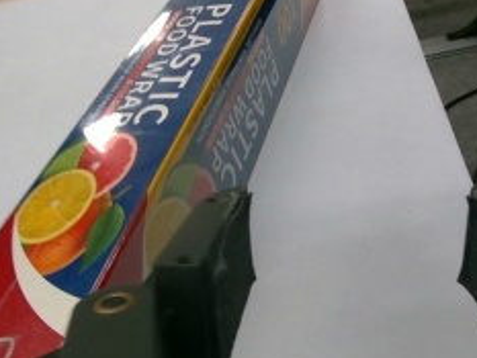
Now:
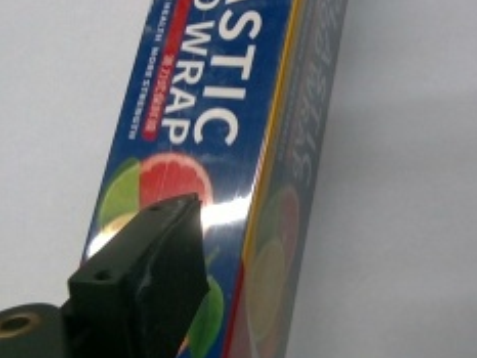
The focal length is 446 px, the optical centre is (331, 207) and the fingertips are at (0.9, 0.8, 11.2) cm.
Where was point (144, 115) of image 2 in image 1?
[101, 112]
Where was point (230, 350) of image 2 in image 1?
[119, 258]
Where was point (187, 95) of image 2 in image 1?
[136, 99]
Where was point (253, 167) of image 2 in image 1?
[172, 136]
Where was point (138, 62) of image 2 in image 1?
[108, 84]
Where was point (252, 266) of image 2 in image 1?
[155, 203]
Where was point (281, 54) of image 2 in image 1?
[210, 73]
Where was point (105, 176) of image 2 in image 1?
[59, 149]
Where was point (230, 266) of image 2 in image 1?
[135, 196]
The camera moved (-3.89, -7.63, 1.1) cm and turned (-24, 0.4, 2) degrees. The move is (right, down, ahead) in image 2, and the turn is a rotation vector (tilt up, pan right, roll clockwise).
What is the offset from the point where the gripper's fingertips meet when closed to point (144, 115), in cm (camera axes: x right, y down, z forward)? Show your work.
Same point in image 1: (101, 112)
Lens distortion: small
With the camera's turn undone = (101, 112) rotated by (24, -0.4, -2) degrees = (42, -107)
Shift in y = -107 - 115 = -222 px
Pixels from centre = -107 - 207 = -314 px
Depth = (focal length · move down - pixels from centre · move ahead) / shift = (446 · (-7.63) - (-314) · 1.1) / (-222) = (-3402.98 - (-345.4)) / (-222) = -3057.58 / (-222) = 13.8 cm
Right of the camera = (x - centre x) · depth / focal length = (144 - 331) · 13.8 / 446 = -5.8 cm
Down from the camera = (y - centre y) · depth / focal length = (115 - 207) · 13.8 / 446 = -2.8 cm
From the fingertips = (right, down, depth) - fingertips = (-5.8, -2.8, 13.8) - (0.9, 0.8, 11.2) = (-6.7, -3.6, 2.6) cm
Between the fingers? no
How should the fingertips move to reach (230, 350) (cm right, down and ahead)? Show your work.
Same point in image 1: (119, 258)
Lens distortion: small
With the camera's turn undone = (119, 258) rotated by (24, -0.4, -2) degrees = (106, 74)
Shift in y = 74 - 350 = -276 px
Pixels from centre = 74 - 207 = -133 px
Depth = (focal length · move down - pixels from centre · move ahead) / shift = (446 · (-7.63) - (-133) · 1.1) / (-276) = (-3402.98 - (-146.3)) / (-276) = -3256.68 / (-276) = 11.8 cm
Right of the camera = (x - centre x) · depth / focal length = (230 - 331) · 11.8 / 446 = -2.7 cm
Down from the camera = (y - centre y) · depth / focal length = (350 - 207) · 11.8 / 446 = 3.8 cm
From the fingertips = (right, down, depth) - fingertips = (-2.7, 3.8, 11.8) - (0.9, 0.8, 11.2) = (-3.6, 3.0, 0.6) cm
Between the fingers? no
